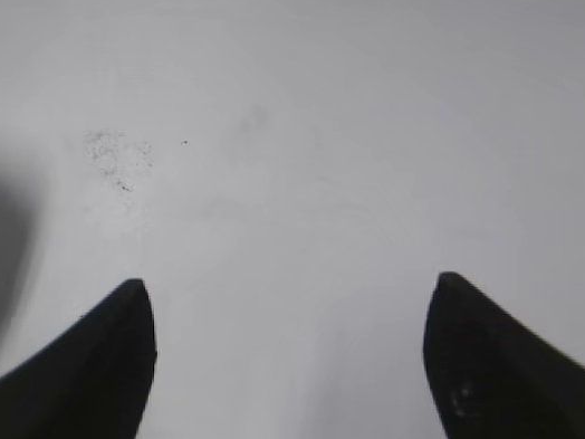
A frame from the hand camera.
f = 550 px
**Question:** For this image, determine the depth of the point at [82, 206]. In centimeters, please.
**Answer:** 39.4 centimeters

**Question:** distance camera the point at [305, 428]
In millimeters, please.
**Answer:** 367 millimeters

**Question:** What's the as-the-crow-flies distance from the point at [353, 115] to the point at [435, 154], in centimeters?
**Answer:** 7.1 centimeters

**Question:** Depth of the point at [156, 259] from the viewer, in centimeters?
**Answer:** 38.8 centimeters

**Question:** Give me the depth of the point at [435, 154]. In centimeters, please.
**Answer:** 42.6 centimeters

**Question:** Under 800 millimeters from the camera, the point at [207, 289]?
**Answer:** yep

